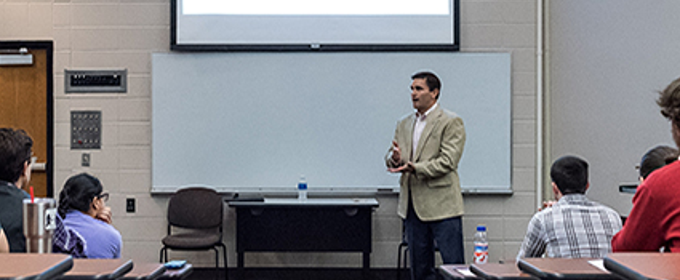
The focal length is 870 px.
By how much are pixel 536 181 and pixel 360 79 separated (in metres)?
1.45

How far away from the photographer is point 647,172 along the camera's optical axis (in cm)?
319

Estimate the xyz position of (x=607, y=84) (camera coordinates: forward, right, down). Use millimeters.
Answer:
(5984, 1790, -374)

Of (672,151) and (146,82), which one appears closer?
(672,151)

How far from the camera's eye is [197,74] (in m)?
6.22

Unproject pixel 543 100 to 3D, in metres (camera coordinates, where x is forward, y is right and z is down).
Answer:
(6.26, 1.43, -0.28)

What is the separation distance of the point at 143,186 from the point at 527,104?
9.30 ft

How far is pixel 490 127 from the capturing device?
20.6ft

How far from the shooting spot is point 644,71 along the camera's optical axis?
5.90 m

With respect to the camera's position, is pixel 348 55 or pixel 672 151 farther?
pixel 348 55

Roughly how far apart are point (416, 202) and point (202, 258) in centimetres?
230

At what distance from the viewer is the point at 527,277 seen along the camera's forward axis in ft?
7.76

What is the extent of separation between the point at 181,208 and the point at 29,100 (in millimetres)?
1408

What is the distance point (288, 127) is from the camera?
20.5ft

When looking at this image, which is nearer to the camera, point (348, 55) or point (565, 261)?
point (565, 261)

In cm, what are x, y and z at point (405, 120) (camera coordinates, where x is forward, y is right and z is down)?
(480, 36, -10)

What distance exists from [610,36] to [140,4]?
3.29 meters

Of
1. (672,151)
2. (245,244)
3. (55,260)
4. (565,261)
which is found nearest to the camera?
(55,260)

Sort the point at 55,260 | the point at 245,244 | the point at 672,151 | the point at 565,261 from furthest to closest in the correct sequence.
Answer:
the point at 245,244
the point at 672,151
the point at 565,261
the point at 55,260

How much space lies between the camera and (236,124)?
20.4ft

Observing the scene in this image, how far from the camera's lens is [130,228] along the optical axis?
20.6 feet

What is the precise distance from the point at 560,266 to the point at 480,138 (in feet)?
13.8

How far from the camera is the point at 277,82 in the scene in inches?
245
